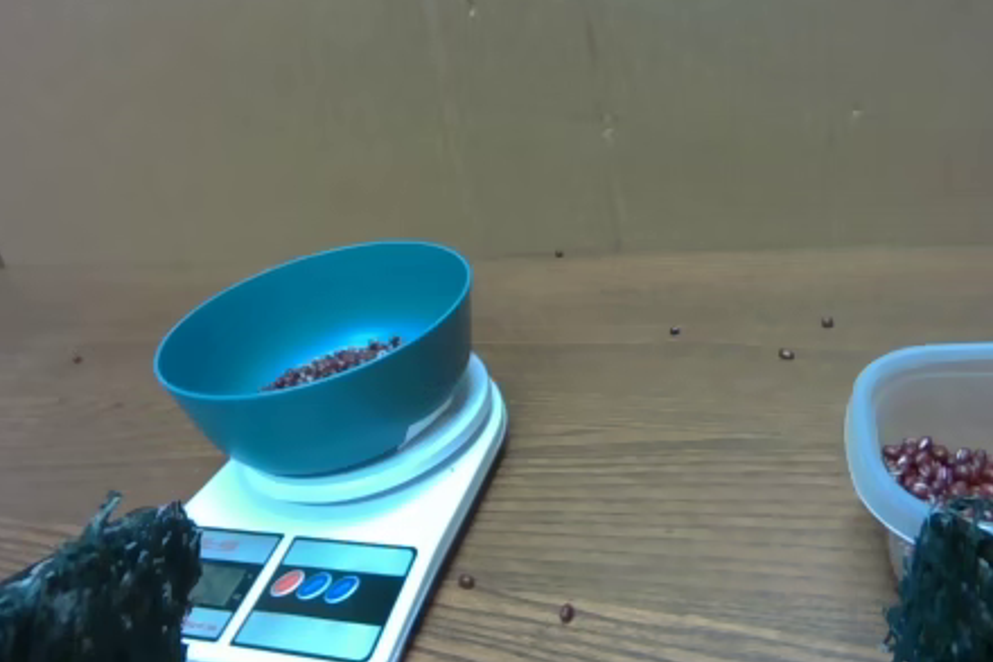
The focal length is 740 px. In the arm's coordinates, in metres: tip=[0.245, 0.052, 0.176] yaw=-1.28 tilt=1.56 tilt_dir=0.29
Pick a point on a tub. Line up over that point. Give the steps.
Tub: pixel (971, 403)
Going straight down, the gripper lands: below the image
Offset right in the image ≈ 0.159 m
Offset up in the image ≈ 0.194 m
Image right, in the arm's axes = (cos(yaw), sin(yaw)) = (cos(-1.28), sin(-1.28)) = (0.287, -0.958)
Image up, in the arm's axes = (-sin(yaw), cos(yaw)) = (0.958, 0.287)
Move = offset right · image right + offset up · image up = 0.159 · (0.287, -0.958) + 0.194 · (0.958, 0.287) = (0.231, -0.097) m
New position = tip + move = (0.245, 0.052) + (0.231, -0.097) = (0.476, -0.045) m
Length of the move = √(0.231² + (-0.097)²) = 0.251 m
Lined up to begin with (within 0.02 m)? 0.251 ≥ 0.02, so no
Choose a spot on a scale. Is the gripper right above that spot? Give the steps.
Scale: pixel (305, 588)
Going straight down, the gripper lands: below the image
Offset right in the image ≈ -0.141 m
Offset up in the image ≈ 0.164 m
Image right, in the arm's axes = (cos(yaw), sin(yaw)) = (cos(-1.28), sin(-1.28)) = (0.287, -0.958)
Image up, in the arm's axes = (-sin(yaw), cos(yaw)) = (0.958, 0.287)
Move = offset right · image right + offset up · image up = -0.141 · (0.287, -0.958) + 0.164 · (0.958, 0.287) = (0.117, 0.182) m
New position = tip + move = (0.245, 0.052) + (0.117, 0.182) = (0.362, 0.234) m
Length of the move = √(0.117² + 0.182²) = 0.216 m
Lined up (within 0.02 m)? 0.216 ≥ 0.02, so no
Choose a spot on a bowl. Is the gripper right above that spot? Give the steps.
Bowl: pixel (312, 353)
Going straight down, the gripper lands: below the image
Offset right in the image ≈ -0.182 m
Offset up in the image ≈ 0.328 m
Image right, in the arm's axes = (cos(yaw), sin(yaw)) = (cos(-1.28), sin(-1.28)) = (0.287, -0.958)
Image up, in the arm's axes = (-sin(yaw), cos(yaw)) = (0.958, 0.287)
Move = offset right · image right + offset up · image up = -0.182 · (0.287, -0.958) + 0.328 · (0.958, 0.287) = (0.262, 0.268) m
New position = tip + move = (0.245, 0.052) + (0.262, 0.268) = (0.507, 0.320) m
Length of the move = √(0.262² + 0.268²) = 0.375 m
Lined up (within 0.02 m)? 0.375 ≥ 0.02, so no
